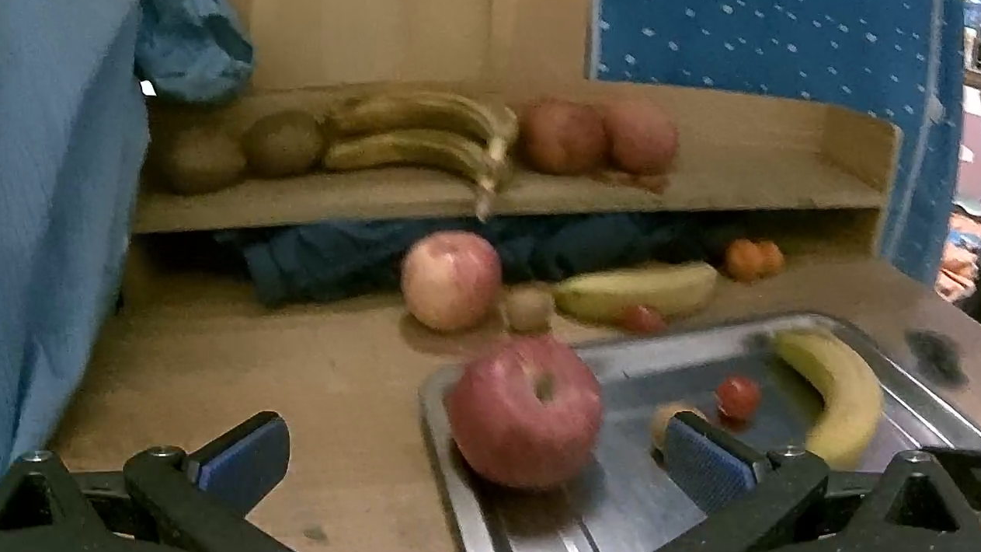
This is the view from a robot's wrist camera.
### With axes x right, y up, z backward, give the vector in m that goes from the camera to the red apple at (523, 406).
0.019, -0.050, -0.225

